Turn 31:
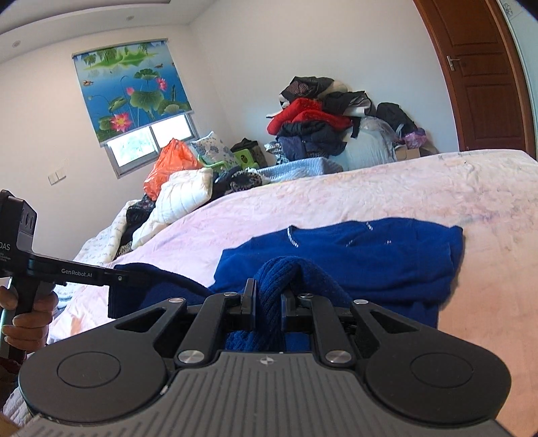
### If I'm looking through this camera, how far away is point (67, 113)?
The estimated depth of point (67, 113) from the camera is 1.65 metres.

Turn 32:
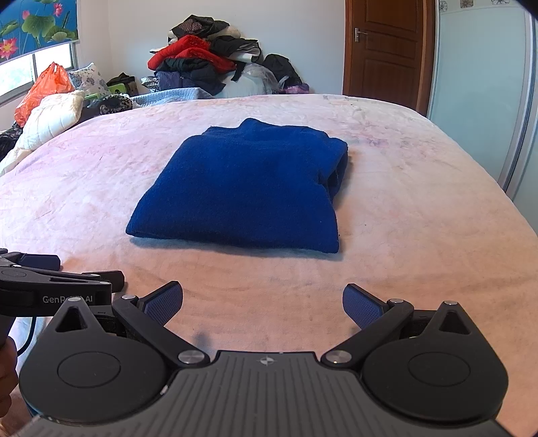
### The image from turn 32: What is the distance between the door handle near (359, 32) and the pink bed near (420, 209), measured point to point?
The straight-line distance between the door handle near (359, 32) and the pink bed near (420, 209) is 2.32 metres.

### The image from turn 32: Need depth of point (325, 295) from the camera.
Judging by eye, point (325, 295) is 0.17 metres from the camera.

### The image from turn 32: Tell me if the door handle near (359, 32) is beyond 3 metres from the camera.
no

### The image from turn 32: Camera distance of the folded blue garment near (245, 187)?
Looking through the camera, the folded blue garment near (245, 187) is about 0.23 metres away.

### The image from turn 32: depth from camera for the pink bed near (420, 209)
The depth at the pink bed near (420, 209) is 0.25 metres.

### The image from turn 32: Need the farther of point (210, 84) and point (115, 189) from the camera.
Of point (210, 84) and point (115, 189), the one sitting further away is point (210, 84).

